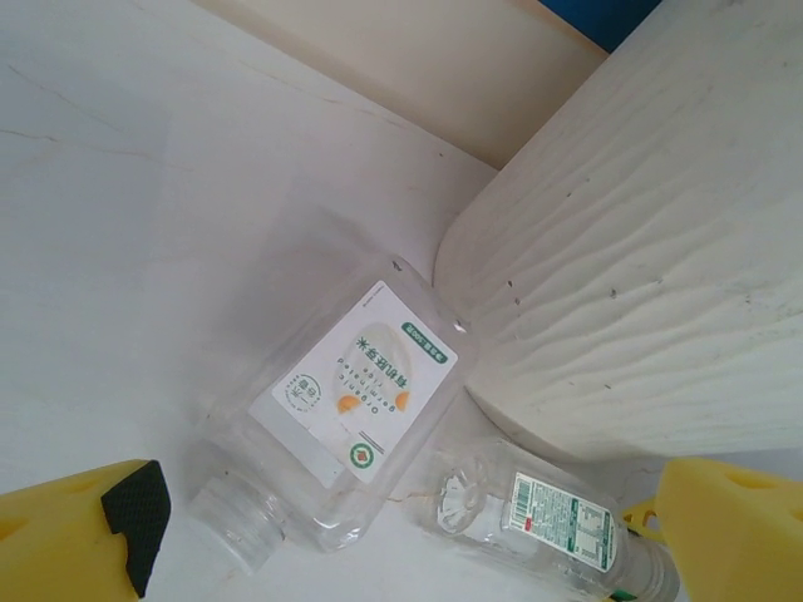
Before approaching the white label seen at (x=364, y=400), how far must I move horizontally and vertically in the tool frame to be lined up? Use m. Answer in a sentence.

Move the gripper 0.020 m to the left and 0.070 m down.

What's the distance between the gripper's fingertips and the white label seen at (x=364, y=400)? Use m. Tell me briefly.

0.139 m in a straight line.

